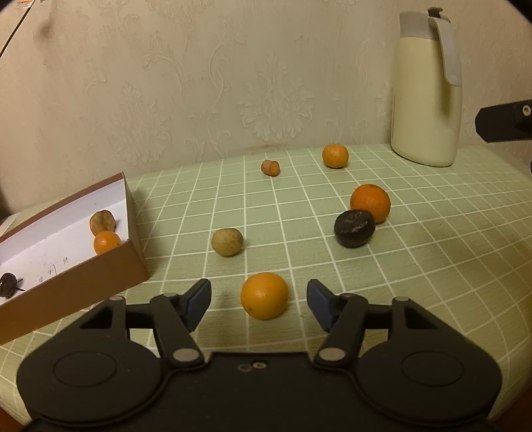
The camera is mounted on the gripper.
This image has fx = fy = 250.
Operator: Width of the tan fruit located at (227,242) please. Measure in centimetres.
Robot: 2.9
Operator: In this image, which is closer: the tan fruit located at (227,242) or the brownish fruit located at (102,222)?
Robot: tan fruit
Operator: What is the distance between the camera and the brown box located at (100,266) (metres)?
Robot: 0.173
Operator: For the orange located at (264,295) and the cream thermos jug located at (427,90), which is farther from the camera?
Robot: cream thermos jug
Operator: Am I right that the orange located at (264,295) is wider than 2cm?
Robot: yes
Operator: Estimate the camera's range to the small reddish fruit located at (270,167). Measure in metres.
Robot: 0.340
